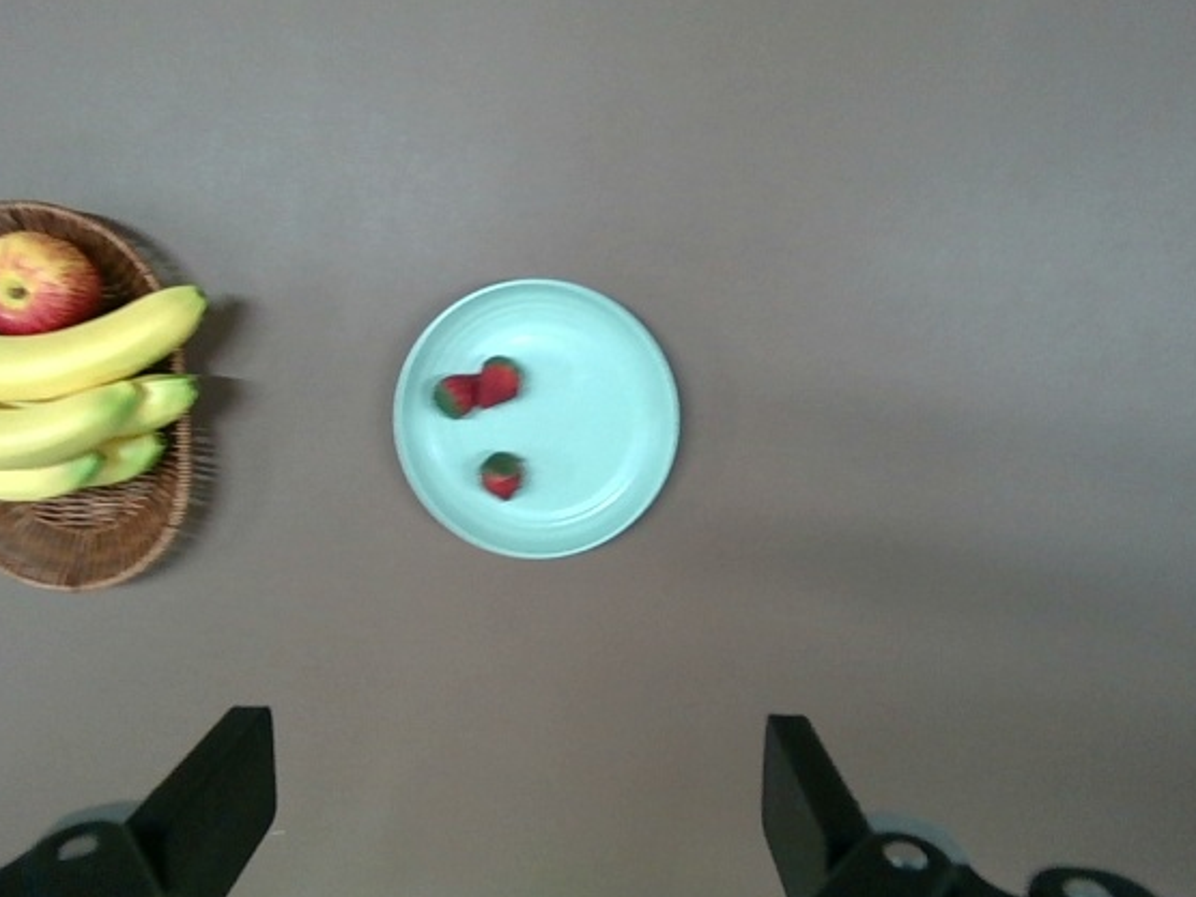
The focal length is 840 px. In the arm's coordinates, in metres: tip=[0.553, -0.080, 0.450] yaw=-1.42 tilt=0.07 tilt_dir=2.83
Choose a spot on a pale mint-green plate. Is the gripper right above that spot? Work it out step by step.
Pale mint-green plate: pixel (592, 422)
Where the gripper would land: (577, 441)
Gap right in the image: about 0.010 m
Gap up in the image: about 0.014 m
Image right, in the arm's axes = (cos(yaw), sin(yaw)) = (cos(-1.42), sin(-1.42)) = (0.150, -0.989)
Image up, in the arm's axes = (-sin(yaw), cos(yaw)) = (0.989, 0.150)
Move = gap right * image right + gap up * image up = 0.010 * (0.150, -0.989) + 0.014 * (0.989, 0.150) = (0.015, -0.008) m
Target = tip + move = (0.553, -0.080) + (0.015, -0.008) = (0.568, -0.088) m
Distance to move = sqrt(0.015^2 + (-0.008)^2) = 0.017 m
Lined up (within 0.02 m)? 0.017 < 0.02, so yes
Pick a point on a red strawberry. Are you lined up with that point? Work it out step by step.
Red strawberry: pixel (502, 472)
Where the gripper would land: (577, 441)
Gap right in the image: about -0.054 m
Gap up in the image: about -0.018 m
Image right, in the arm's axes = (cos(yaw), sin(yaw)) = (cos(-1.42), sin(-1.42)) = (0.150, -0.989)
Image up, in the arm's axes = (-sin(yaw), cos(yaw)) = (0.989, 0.150)
Move = gap right * image right + gap up * image up = -0.054 * (0.150, -0.989) + (-0.018) * (0.989, 0.150) = (-0.026, 0.051) m
Target = tip + move = (0.553, -0.080) + (-0.026, 0.051) = (0.527, -0.029) m
Distance to move = sqrt((-0.026)^2 + 0.051^2) = 0.057 m
Lined up (within 0.02 m)? 0.057 >= 0.02, so no
